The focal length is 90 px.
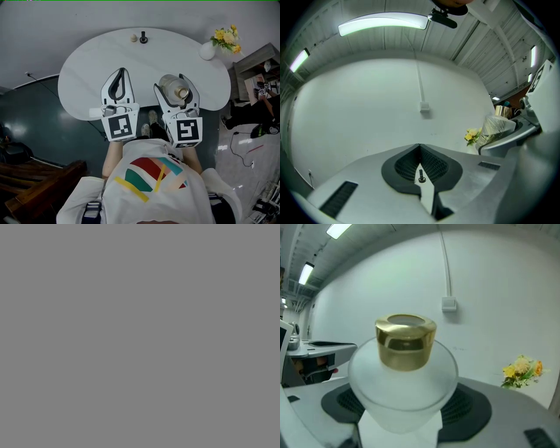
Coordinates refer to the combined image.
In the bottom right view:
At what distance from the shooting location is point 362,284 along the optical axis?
0.804m

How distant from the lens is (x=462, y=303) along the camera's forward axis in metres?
0.558

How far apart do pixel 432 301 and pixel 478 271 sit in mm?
413

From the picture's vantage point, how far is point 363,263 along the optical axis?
83.9 centimetres

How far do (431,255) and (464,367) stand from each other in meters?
0.873

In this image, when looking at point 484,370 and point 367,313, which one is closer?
point 484,370

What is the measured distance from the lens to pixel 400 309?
2.193ft

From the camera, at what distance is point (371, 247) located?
2.700ft

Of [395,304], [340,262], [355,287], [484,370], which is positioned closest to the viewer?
[484,370]

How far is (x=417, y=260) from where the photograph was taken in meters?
0.643

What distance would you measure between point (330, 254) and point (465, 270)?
2.199 meters

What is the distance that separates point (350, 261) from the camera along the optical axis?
0.947m

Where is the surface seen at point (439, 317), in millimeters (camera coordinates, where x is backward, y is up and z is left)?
(-594, 117, -126)

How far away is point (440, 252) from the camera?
59.2cm

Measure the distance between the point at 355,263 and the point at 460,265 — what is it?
1402 mm

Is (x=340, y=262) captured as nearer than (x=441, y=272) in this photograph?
No

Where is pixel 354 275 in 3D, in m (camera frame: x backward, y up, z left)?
(-0.867, 0.809, 0.844)
